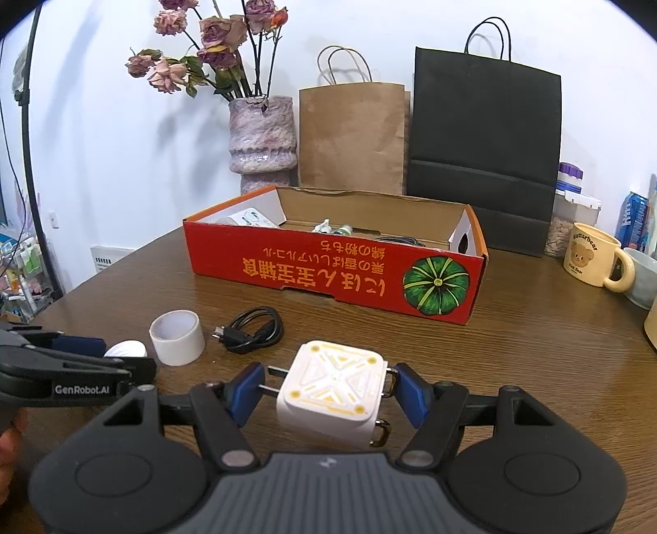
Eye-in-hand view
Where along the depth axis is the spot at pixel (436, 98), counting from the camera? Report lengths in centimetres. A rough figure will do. 39 centimetres
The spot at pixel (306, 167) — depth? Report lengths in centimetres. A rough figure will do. 57 centimetres
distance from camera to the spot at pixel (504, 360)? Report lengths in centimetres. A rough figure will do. 23 centimetres
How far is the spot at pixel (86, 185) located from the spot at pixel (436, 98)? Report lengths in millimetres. 1199 millimetres
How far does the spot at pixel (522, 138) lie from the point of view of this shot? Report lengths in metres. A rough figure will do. 0.37 metres
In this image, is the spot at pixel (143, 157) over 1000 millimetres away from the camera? No
